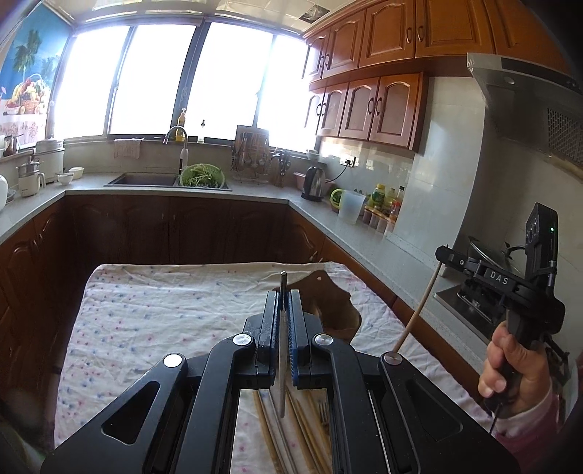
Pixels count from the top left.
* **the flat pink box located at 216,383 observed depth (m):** not found
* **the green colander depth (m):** 1.40
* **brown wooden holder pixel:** 328,303
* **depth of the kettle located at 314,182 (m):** 1.47
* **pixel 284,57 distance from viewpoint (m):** 1.59
